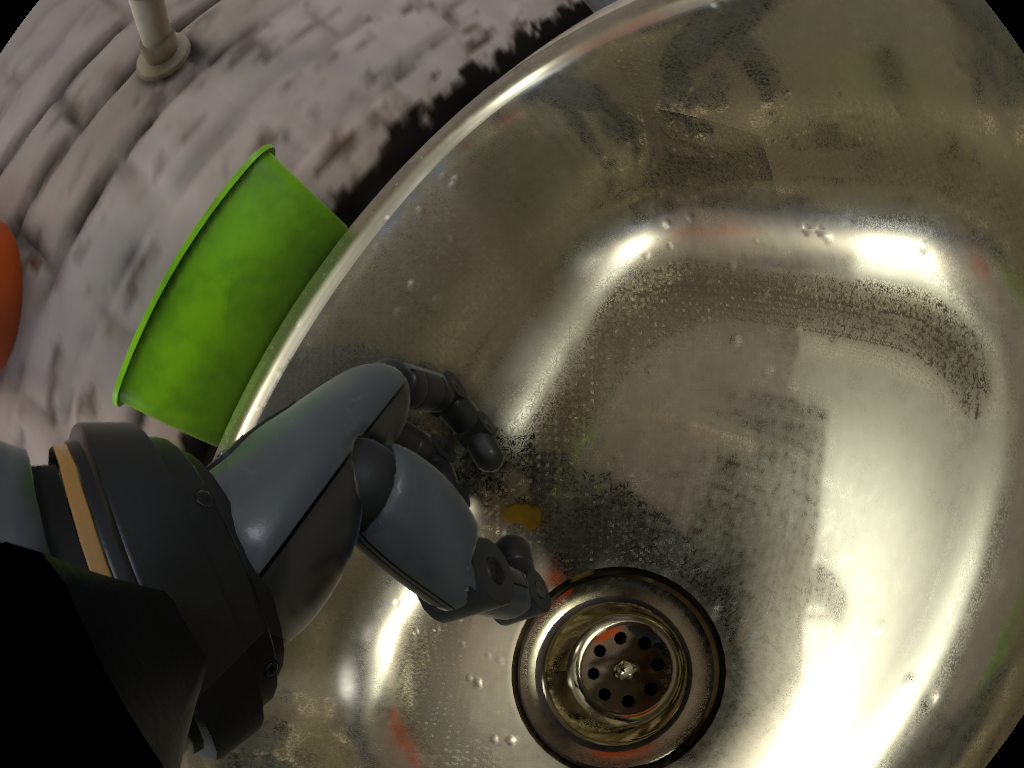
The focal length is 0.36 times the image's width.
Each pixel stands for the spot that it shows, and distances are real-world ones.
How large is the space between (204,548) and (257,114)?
1.167ft

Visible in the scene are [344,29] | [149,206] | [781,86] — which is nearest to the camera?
[781,86]

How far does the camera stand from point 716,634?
9.8 centimetres

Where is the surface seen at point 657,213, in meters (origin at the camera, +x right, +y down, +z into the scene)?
(0.088, -0.104, 0.195)

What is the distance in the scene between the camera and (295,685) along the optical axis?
138 millimetres

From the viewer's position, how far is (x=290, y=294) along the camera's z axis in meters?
0.190

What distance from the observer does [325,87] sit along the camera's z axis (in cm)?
22.9

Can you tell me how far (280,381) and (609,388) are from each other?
0.166 meters

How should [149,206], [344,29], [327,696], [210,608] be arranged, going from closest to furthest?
[210,608] → [327,696] → [149,206] → [344,29]

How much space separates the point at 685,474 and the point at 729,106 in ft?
0.550

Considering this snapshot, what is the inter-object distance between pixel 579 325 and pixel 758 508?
0.145m

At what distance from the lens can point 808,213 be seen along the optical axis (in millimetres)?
125

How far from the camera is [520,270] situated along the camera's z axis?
213 mm

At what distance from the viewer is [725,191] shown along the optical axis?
0.155m

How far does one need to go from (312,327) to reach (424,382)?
68mm

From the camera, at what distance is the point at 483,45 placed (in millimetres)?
302

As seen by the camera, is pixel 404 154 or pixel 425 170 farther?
pixel 404 154

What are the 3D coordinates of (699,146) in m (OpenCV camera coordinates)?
(0.095, -0.121, 0.142)

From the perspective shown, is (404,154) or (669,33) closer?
(669,33)

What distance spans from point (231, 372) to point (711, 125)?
29.4 cm

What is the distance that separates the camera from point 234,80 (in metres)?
0.176

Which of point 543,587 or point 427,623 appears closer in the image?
point 543,587

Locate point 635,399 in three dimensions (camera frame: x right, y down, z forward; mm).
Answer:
(60, 8, 173)
